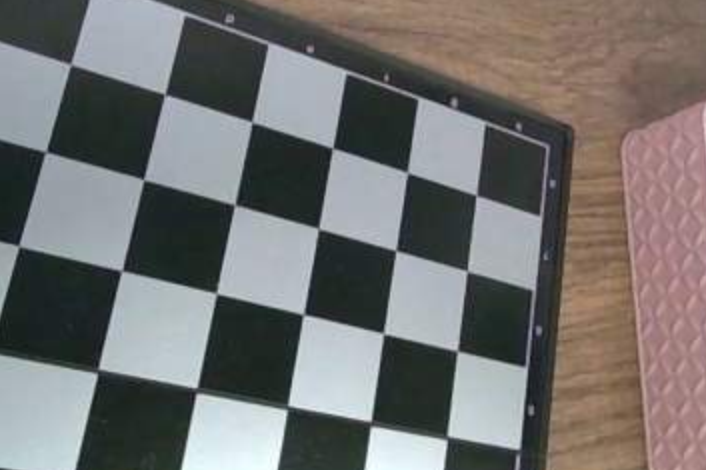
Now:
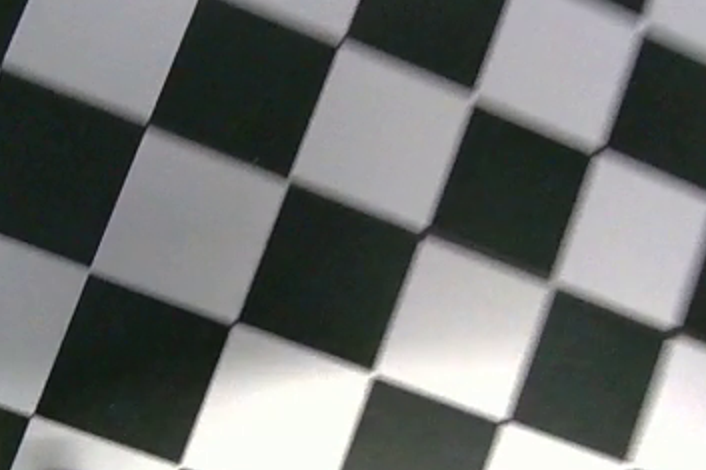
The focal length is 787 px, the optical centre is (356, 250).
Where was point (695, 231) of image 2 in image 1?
[375, 356]
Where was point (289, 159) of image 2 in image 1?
[96, 355]
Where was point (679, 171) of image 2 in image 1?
[357, 320]
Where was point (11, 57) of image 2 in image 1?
out of view
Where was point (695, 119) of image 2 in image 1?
[361, 284]
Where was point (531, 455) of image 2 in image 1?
out of view
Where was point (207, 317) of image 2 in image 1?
out of view
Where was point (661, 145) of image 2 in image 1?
[343, 304]
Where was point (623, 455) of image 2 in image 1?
out of view
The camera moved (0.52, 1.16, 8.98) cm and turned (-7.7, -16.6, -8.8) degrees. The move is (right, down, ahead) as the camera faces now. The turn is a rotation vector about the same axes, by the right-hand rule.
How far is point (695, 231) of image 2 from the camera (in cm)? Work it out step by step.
In image 1: (375, 356)
Lens distortion: small
With the camera's turn undone = (375, 356) rotated by (7.7, 16.6, 8.8) degrees = (600, 272)
Disparity in x = 600 - 695 = -95 px
Pixels from centre = 600 - 356 = 244 px
Depth = (focal length × move right - pixels from centre × move ahead) / disparity = (787 × 0.52 - 244 × 8.98) / (-95) = (409.24 - 2191.12) / (-95) = -1781.88 / (-95) = 18.8 cm
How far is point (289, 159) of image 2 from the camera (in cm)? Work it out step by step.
In image 1: (96, 355)
Lens distortion: small
With the camera's turn undone = (96, 355) rotated by (7.7, 16.6, 8.8) degrees = (329, 224)
Disparity in y = 224 - 159 = 65 px
Pixels from centre = 224 - 250 = -26 px
Depth = (focal length × move down - pixels from centre × move ahead) / disparity = (787 × 1.16 - (-26) × 8.98) / 65 = (912.92 - (-233.48)) / 65 = 1146.4 / 65 = 17.6 cm
